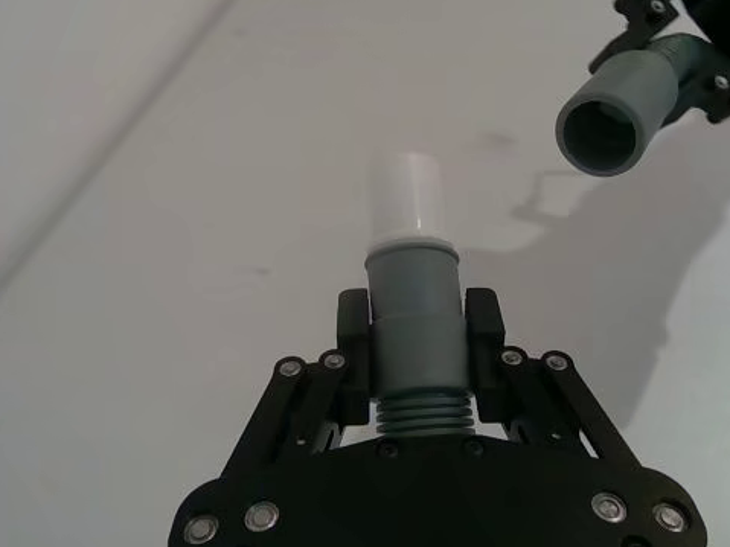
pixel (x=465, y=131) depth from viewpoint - 442 millimetres
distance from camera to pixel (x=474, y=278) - 350 millimetres
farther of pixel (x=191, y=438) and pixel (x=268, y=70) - pixel (x=268, y=70)
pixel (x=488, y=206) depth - 388 millimetres
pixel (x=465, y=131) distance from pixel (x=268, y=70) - 190 millimetres
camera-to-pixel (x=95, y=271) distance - 374 millimetres
